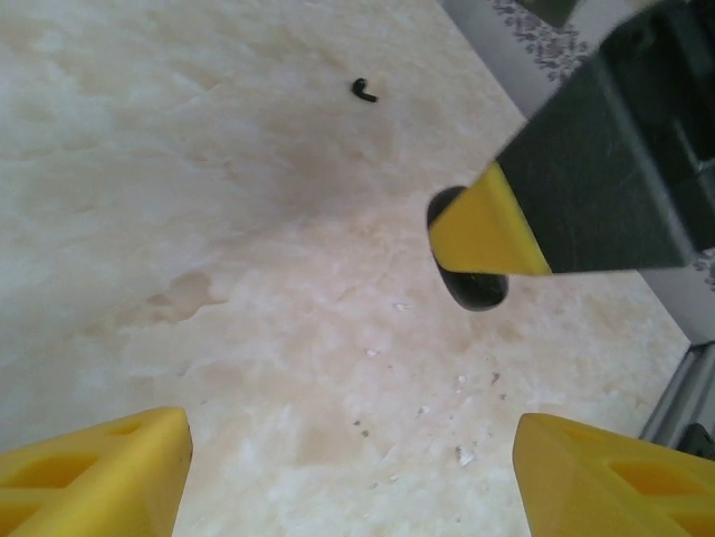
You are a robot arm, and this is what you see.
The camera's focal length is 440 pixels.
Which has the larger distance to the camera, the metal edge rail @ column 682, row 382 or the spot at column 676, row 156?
the metal edge rail @ column 682, row 382
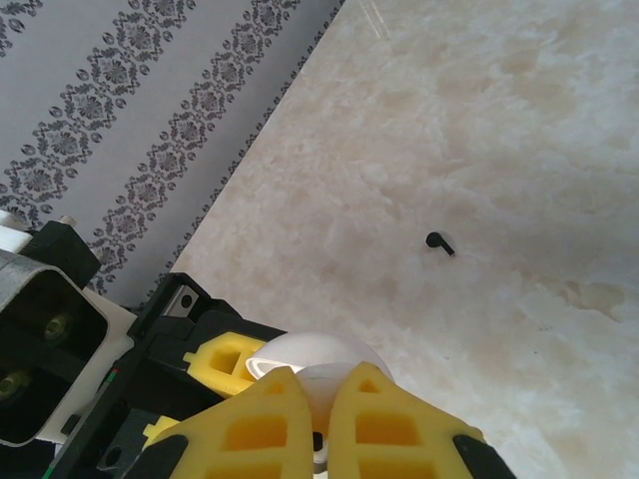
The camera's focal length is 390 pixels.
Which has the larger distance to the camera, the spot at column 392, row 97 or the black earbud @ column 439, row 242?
the spot at column 392, row 97
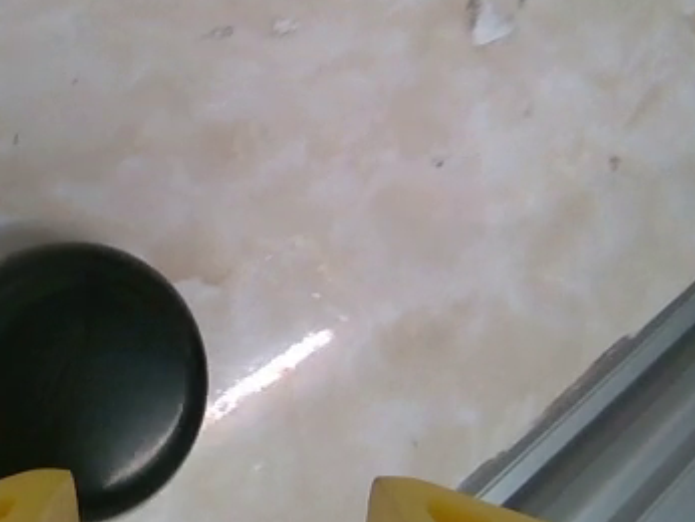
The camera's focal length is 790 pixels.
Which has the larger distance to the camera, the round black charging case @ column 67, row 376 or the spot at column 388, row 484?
the round black charging case @ column 67, row 376
